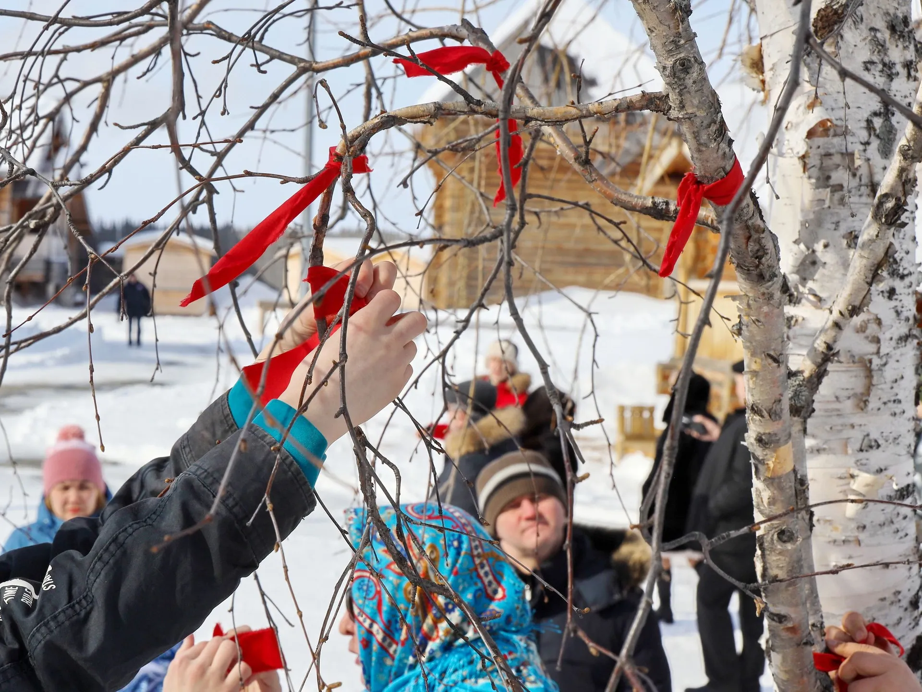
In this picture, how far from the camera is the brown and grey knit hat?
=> Its depth is about 2.84 m.
